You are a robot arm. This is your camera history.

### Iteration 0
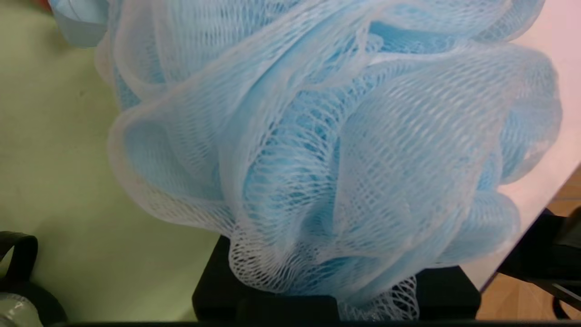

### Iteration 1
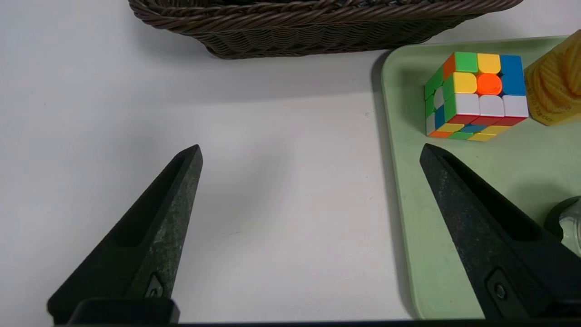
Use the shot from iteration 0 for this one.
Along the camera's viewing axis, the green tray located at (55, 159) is 17 cm out.
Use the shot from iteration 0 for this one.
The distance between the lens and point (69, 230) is 17 cm.
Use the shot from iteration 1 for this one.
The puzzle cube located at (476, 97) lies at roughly 23 cm from the camera.
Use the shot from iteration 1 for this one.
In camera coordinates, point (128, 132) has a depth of 29 cm.
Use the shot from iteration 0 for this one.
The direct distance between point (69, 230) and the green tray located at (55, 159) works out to 4 cm.
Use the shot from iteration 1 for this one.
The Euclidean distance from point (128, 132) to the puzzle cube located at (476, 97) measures 32 cm.
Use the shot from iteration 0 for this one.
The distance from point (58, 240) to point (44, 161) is 5 cm.
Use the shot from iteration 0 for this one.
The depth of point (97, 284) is 17 cm.
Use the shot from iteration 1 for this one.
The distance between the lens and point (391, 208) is 27 cm.
